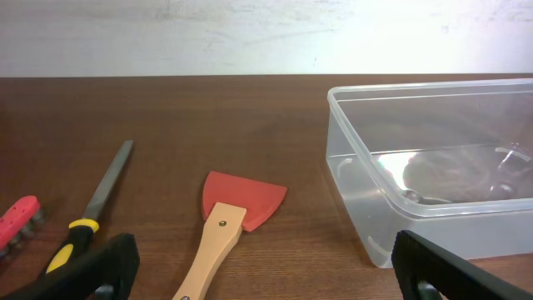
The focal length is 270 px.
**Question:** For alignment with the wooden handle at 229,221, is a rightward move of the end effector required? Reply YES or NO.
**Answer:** NO

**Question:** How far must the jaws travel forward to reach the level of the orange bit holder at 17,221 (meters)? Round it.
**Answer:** 0.13 meters

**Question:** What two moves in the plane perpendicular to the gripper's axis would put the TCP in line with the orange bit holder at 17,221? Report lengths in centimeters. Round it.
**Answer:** 25 centimeters to the left, 10 centimeters down

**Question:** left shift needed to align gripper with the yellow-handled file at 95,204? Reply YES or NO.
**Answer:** YES

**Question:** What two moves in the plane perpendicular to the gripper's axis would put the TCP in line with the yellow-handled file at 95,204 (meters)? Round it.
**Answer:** 0.19 meters to the left, 0.11 meters down

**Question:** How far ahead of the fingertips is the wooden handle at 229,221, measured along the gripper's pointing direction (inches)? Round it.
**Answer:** 5 inches

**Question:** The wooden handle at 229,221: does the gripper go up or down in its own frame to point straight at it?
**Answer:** down

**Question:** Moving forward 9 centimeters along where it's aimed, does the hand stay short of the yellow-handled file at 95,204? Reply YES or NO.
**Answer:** YES

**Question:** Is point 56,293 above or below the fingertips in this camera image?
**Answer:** below

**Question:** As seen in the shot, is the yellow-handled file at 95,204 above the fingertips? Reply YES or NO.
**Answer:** YES

